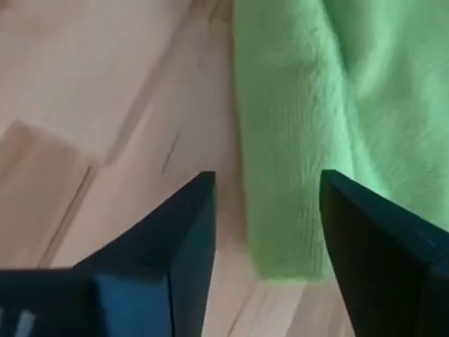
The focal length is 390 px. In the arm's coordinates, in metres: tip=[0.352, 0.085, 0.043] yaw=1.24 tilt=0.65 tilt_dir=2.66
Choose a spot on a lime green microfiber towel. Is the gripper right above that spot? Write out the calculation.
Lime green microfiber towel: pixel (420, 81)
Spot straight below the gripper: (250, 198)
Error right in the image ≈ 0.081 m
Error up in the image ≈ 0.053 m
Image right, in the arm's axes = (cos(yaw), sin(yaw)) = (cos(1.24), sin(1.24)) = (0.325, 0.946)
Image up, in the arm's axes = (-sin(yaw), cos(yaw)) = (-0.946, 0.325)
Move = error right * image right + error up * image up = 0.081 * (0.325, 0.946) + 0.053 * (-0.946, 0.325) = (-0.024, 0.094) m
Goal = tip + move = (0.352, 0.085) + (-0.024, 0.094) = (0.328, 0.179) m
Distance to move = sqrt((-0.024)^2 + 0.094^2) = 0.097 m
Lined up (within 0.02 m)? 0.097 >= 0.02, so no
